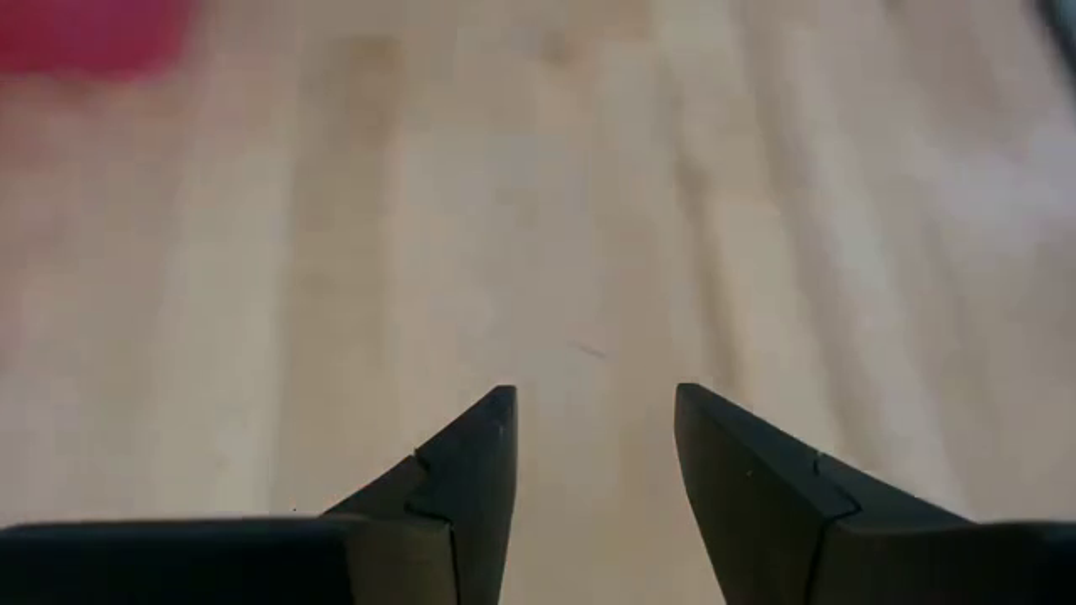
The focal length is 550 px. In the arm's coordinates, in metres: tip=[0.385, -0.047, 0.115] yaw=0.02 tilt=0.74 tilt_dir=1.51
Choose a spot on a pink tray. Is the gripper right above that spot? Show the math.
Pink tray: pixel (91, 36)
Spot straight below the gripper: (549, 467)
Error right in the picture ≈ -0.215 m
Error up in the picture ≈ 0.191 m
Picture right, in the arm's axes = (cos(yaw), sin(yaw)) = (cos(0.02), sin(0.02)) = (1.000, 0.020)
Picture up, in the arm's axes = (-sin(yaw), cos(yaw)) = (-0.020, 1.000)
Move = error right × picture right + error up × picture up = -0.215 × (1.000, 0.020) + 0.191 × (-0.020, 1.000) = (-0.219, 0.187) m
Goal = tip + move = (0.385, -0.047) + (-0.219, 0.187) = (0.166, 0.140) m
Length of the move = √((-0.219)² + 0.187²) = 0.288 m
Lined up (within 0.02 m)? 0.288 ≥ 0.02, so no
